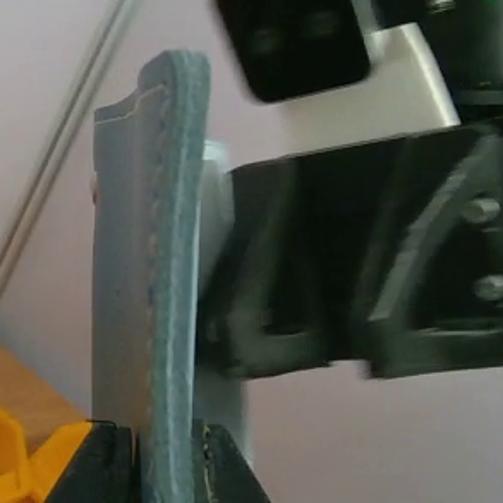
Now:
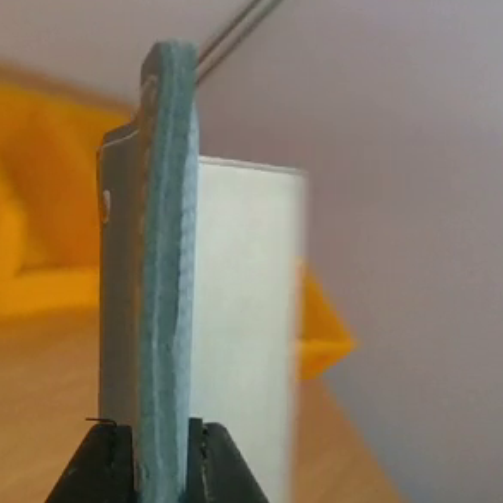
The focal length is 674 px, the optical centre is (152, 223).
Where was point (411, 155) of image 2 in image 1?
hidden
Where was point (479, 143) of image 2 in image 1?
hidden
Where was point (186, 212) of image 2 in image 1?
moved
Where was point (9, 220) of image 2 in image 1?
out of view
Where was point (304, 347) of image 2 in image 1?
hidden
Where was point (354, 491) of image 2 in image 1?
out of view
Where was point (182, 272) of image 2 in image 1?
moved
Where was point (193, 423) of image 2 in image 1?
on the gripper
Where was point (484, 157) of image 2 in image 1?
hidden
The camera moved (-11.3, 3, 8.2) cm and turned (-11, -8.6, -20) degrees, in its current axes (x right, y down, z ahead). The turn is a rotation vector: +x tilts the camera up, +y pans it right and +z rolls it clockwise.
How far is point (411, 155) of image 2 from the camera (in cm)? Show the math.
Same point in image 1: hidden, so can't triangulate
Depth by eye ≈ 78.6 cm
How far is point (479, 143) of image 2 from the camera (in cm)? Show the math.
Same point in image 1: hidden, so can't triangulate
Depth by eye ≈ 74.5 cm
